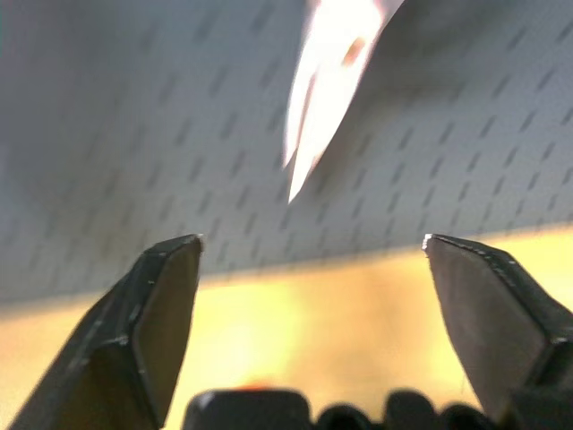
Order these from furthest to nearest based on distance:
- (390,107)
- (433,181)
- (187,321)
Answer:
(433,181) → (390,107) → (187,321)

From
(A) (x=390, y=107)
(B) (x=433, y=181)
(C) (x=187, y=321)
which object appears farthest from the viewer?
(B) (x=433, y=181)

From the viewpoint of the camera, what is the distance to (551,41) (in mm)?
177

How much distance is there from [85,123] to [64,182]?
0.170ft

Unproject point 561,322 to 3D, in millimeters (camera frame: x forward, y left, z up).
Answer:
(62, -49, -19)

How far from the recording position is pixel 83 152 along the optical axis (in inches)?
8.10

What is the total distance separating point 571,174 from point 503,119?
0.275 feet

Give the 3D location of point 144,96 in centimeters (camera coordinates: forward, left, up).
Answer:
(18.3, 7.4, 6.3)

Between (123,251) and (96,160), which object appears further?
(123,251)

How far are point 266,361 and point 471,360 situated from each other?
167mm

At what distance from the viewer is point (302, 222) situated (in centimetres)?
26.1

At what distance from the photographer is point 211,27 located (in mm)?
161

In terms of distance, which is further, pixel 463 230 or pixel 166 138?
pixel 463 230

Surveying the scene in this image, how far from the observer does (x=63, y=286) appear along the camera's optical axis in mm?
287

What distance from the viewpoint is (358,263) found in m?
0.267

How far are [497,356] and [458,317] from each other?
16 mm

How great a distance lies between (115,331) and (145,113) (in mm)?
156

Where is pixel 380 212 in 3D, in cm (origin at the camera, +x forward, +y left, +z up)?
(25.8, -6.8, 0.3)

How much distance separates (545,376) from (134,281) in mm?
79

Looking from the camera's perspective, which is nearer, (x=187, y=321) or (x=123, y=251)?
(x=187, y=321)

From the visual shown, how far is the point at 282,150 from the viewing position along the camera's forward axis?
21.4 centimetres

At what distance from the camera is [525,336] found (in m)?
0.064

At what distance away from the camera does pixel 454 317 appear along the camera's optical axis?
90 millimetres
